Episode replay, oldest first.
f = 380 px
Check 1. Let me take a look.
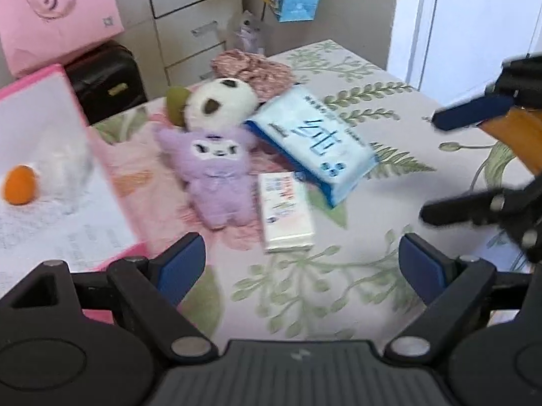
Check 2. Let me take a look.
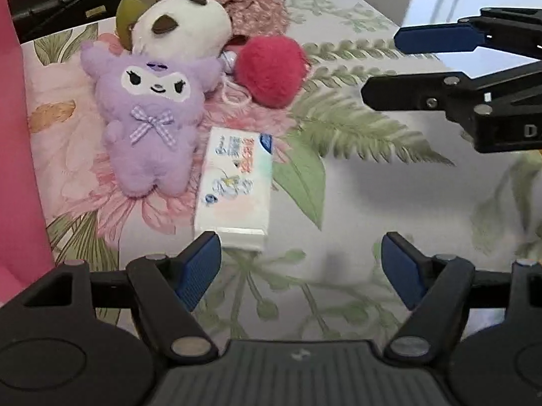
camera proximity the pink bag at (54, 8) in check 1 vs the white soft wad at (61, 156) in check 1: the white soft wad
